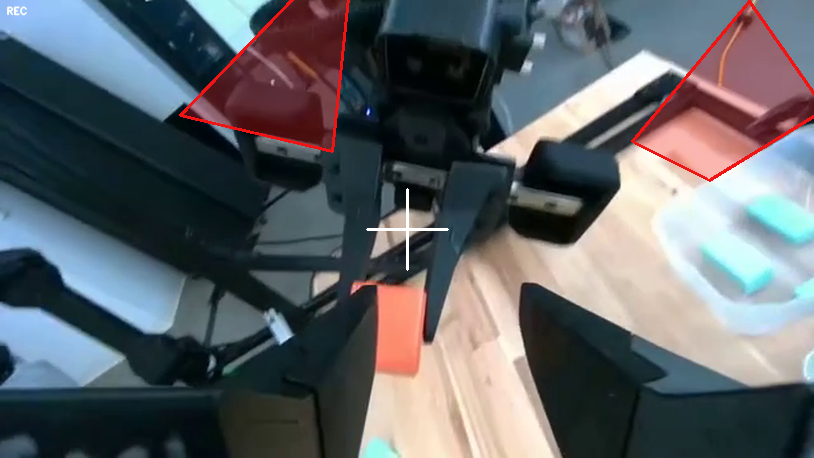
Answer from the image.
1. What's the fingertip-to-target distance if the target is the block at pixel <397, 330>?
6.2 cm
